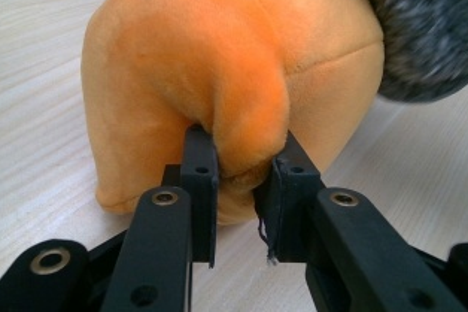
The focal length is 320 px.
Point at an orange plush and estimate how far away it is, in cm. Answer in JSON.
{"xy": [234, 39], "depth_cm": 9.9}
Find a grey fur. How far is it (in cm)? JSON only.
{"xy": [452, 18], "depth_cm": 11.6}
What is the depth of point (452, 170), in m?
0.212
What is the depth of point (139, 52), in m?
0.102
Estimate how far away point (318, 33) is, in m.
0.104
